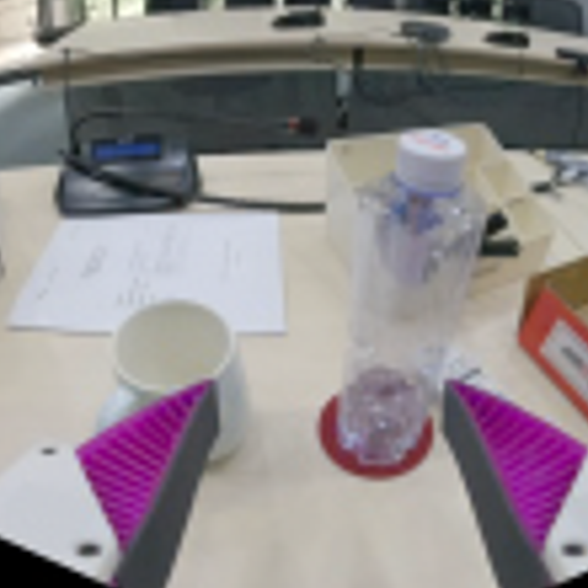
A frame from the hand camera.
1. How far is the white cup at column 173, row 360 from where the picture was taken? In cm, please.
34.0
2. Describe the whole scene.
A gripper reaches over a light-coloured table with a pale mug on the left and a clear bottle with a white cap on the right. Behind them are a printed sheet of paper, a dark device with a small blue screen, and a cream divided box, with part of an orange-red box at the right edge. Another long table with dark items on it stands in the background.
3. what is distance of the round red coaster at column 371, row 473 to the camera
In cm, please.
32.6
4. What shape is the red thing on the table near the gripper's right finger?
It is round and flat, like a disc.
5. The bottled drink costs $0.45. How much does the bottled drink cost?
$0.45
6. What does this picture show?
A gripper with two magenta-and-grey fingers is over a pale table that holds a mug, a clear bottle, a sheet of paper and some other items.
